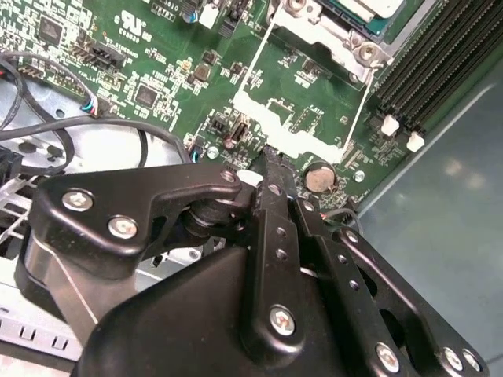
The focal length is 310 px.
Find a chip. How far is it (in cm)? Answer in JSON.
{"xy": [49, 31], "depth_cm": 16.7}
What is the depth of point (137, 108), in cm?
19.1
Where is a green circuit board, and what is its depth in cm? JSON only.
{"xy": [161, 88], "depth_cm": 18.4}
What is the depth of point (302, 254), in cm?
10.5
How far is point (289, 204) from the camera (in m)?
0.13
